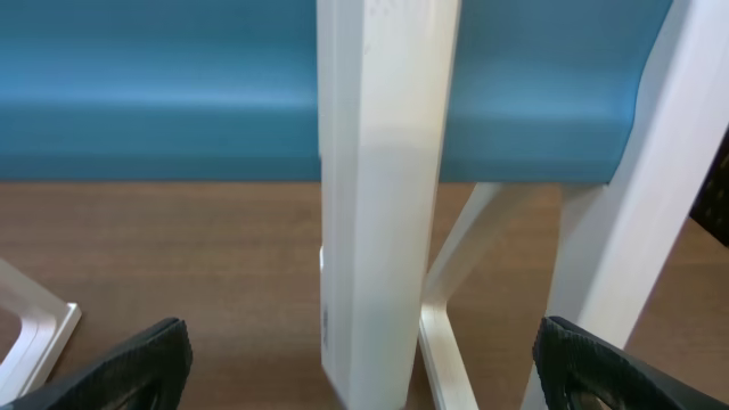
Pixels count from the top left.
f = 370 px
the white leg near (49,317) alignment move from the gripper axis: 22.1 cm to the left, then 11.3 cm down
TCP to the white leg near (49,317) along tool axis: 11.7 cm
